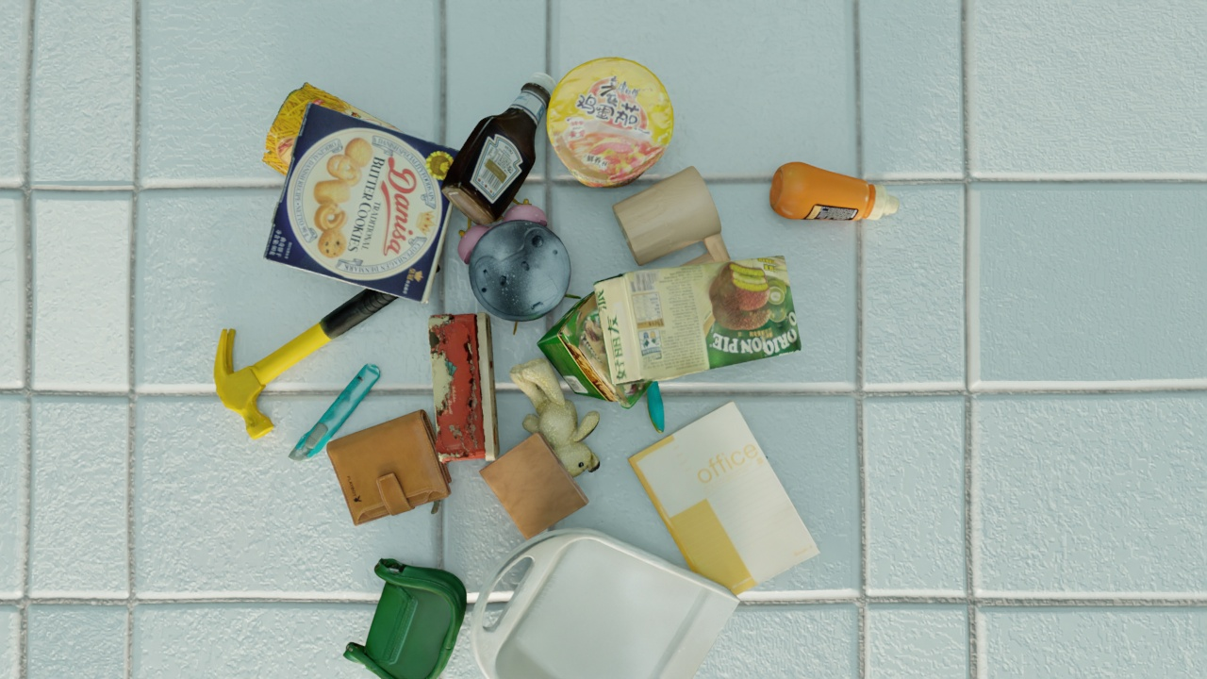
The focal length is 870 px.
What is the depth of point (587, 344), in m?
0.912
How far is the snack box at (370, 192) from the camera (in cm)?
97.1
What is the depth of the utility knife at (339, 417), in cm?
103.1
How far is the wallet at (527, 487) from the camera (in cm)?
99.5
